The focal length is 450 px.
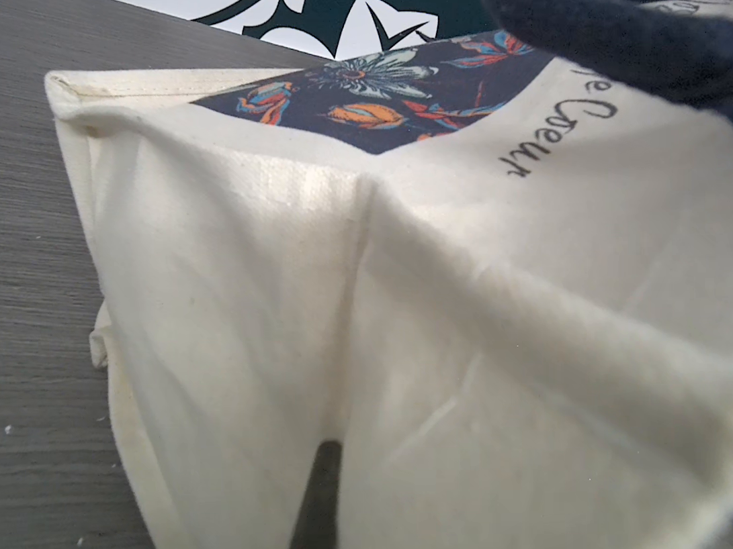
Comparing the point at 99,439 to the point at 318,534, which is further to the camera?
the point at 99,439

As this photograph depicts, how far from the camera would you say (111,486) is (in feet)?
0.67

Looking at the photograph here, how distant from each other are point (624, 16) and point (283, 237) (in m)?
0.07

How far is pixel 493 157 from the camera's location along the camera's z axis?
98mm

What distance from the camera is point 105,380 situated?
227 mm

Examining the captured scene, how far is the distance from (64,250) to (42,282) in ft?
0.08

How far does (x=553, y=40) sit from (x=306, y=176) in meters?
0.05

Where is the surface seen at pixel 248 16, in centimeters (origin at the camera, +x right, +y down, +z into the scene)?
(-14.1, -28.8, 49.6)

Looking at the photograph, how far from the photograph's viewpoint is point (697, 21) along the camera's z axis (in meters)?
0.06

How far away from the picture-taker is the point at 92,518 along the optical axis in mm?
197

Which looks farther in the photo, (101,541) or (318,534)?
(101,541)

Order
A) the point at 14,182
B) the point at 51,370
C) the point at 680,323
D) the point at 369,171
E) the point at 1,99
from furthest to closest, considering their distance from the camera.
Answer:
the point at 1,99
the point at 14,182
the point at 51,370
the point at 369,171
the point at 680,323

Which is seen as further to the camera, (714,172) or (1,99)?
(1,99)

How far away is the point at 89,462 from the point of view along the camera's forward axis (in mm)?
206

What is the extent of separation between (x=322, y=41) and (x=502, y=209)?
20.88 inches

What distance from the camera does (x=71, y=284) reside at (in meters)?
0.25

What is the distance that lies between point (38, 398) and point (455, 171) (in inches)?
8.79

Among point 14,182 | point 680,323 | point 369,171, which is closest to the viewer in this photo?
point 680,323

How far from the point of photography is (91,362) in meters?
0.23

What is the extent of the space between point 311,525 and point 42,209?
0.29 metres

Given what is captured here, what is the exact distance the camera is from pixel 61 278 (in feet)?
0.81

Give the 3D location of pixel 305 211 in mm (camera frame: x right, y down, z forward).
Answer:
(-14, -14, 100)

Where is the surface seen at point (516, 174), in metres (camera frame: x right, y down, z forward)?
(0.030, -0.019, 0.090)
